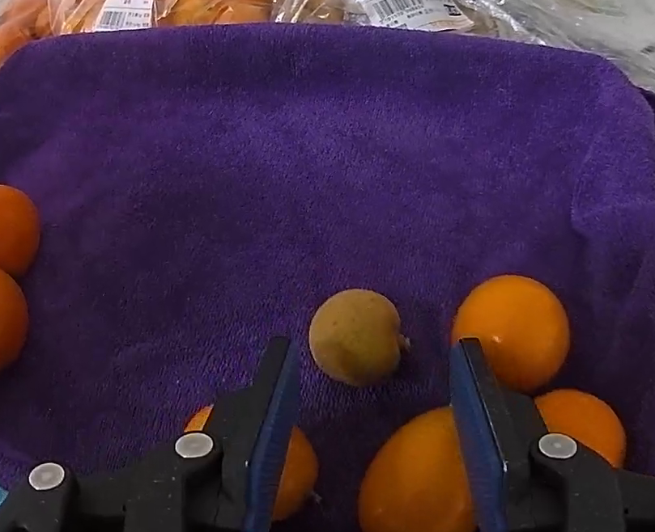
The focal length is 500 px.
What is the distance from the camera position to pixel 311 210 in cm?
18.9

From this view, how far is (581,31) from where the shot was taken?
0.206 meters

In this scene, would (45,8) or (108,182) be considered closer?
(108,182)

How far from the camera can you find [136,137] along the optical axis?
0.228m

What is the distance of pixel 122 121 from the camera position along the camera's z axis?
23.6 centimetres

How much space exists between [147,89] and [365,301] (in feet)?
0.573

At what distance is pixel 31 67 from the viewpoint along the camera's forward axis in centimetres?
24.0

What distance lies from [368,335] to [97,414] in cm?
9.8

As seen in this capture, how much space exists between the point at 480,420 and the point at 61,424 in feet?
0.463

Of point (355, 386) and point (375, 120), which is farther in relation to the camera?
point (375, 120)

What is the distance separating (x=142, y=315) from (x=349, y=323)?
8.2 cm

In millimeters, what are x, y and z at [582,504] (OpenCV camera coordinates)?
(36, 36, 61)

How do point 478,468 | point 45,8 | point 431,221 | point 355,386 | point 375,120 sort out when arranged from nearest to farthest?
point 478,468
point 355,386
point 431,221
point 375,120
point 45,8

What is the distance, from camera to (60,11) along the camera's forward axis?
28.8cm

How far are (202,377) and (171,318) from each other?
0.026 metres

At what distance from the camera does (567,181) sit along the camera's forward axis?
0.586 ft

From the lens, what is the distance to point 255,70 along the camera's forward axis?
8.72 inches

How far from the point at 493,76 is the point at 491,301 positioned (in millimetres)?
111

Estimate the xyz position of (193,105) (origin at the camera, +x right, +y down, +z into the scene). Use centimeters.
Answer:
(-6.7, -7.8, 23.3)

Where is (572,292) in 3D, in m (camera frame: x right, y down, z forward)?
(0.082, 0.010, 0.154)

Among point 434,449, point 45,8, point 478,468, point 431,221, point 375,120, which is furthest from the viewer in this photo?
point 45,8

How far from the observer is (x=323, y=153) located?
205 millimetres

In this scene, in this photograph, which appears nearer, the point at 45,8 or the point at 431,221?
the point at 431,221
